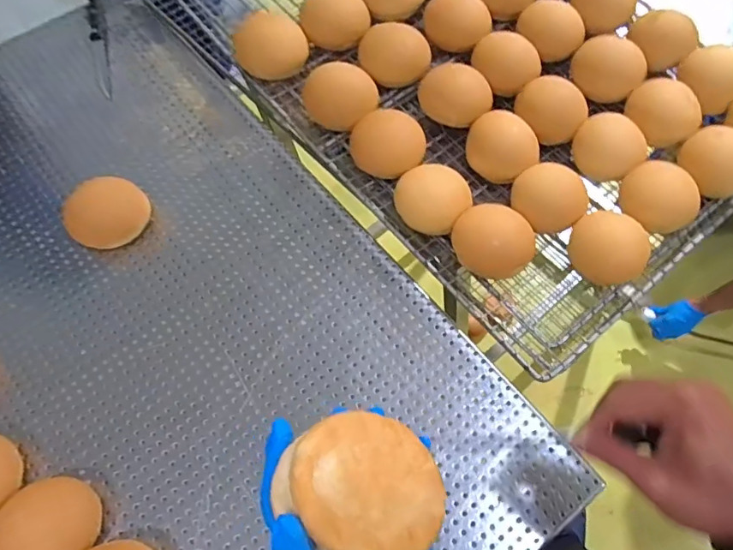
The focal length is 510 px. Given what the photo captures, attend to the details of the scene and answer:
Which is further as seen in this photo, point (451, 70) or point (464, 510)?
point (451, 70)

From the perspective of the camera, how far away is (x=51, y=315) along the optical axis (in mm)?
719

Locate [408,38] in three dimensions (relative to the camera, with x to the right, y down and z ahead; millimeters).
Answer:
(65, -323, 755)

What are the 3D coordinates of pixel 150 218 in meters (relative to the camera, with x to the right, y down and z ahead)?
(-0.277, -0.070, 0.762)

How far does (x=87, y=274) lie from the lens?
745 millimetres

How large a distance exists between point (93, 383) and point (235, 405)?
0.172 meters

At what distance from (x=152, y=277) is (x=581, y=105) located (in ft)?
1.997

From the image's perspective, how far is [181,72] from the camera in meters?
0.870

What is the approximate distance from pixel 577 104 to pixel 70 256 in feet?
2.296

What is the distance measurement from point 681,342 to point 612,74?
100.5 centimetres

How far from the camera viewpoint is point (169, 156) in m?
0.815

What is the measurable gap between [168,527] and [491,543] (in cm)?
34.8

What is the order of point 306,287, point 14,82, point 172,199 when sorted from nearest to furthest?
point 306,287 < point 172,199 < point 14,82

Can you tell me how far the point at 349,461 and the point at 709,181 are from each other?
642 millimetres

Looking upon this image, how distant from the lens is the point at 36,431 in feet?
2.112

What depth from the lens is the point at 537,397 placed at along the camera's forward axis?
144.7 centimetres

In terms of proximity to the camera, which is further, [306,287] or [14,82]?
[14,82]

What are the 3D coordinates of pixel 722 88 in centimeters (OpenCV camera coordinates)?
(48.2, -25.3, 65.5)

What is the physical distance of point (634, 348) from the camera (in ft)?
4.620

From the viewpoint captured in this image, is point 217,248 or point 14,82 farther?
point 14,82

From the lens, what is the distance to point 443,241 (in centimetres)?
66.8

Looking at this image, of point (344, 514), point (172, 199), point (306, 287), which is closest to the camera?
point (344, 514)

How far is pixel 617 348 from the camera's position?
1.420 metres
